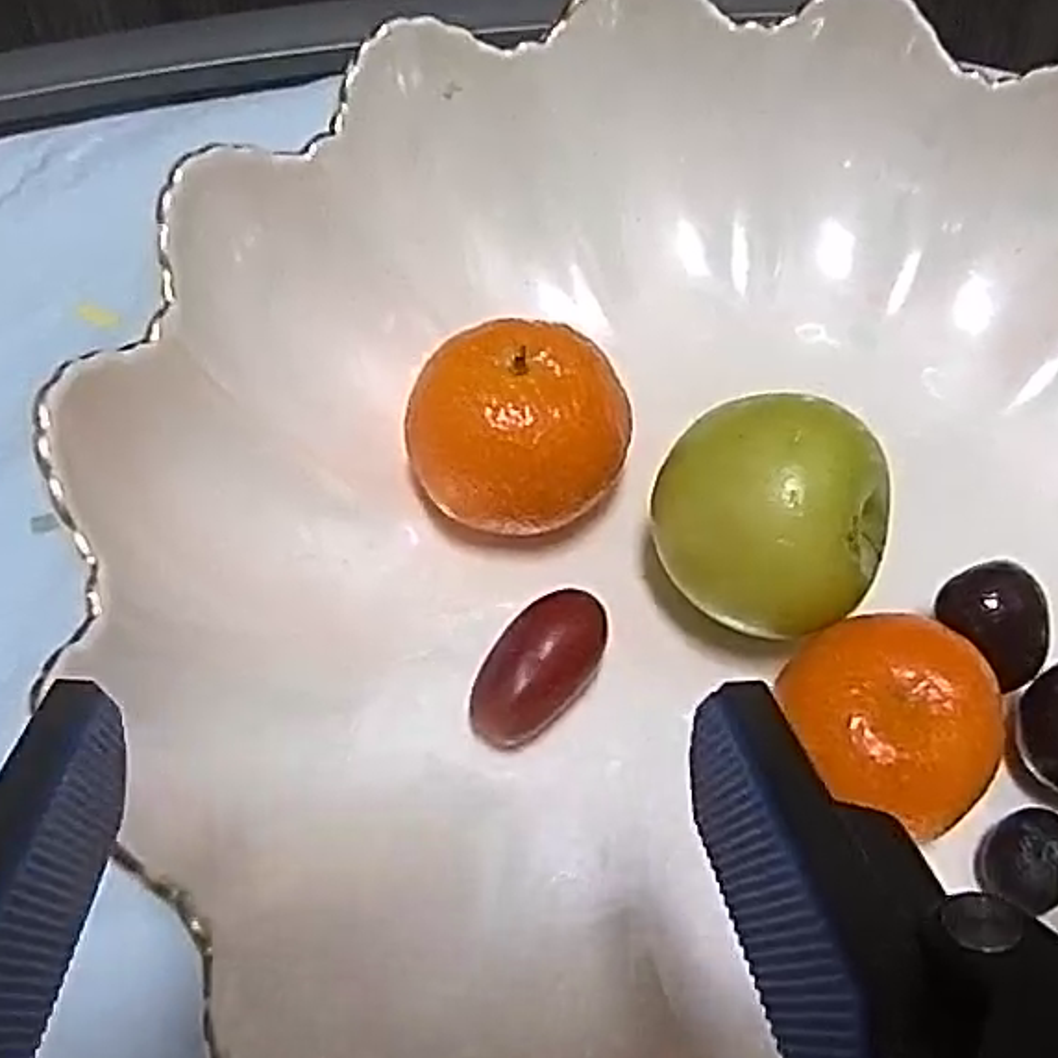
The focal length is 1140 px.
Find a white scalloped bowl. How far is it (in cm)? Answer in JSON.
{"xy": [476, 970], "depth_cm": 18.7}
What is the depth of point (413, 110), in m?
0.263
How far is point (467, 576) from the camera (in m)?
0.246
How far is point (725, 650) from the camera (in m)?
0.231
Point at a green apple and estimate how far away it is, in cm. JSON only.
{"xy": [774, 494], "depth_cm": 20.3}
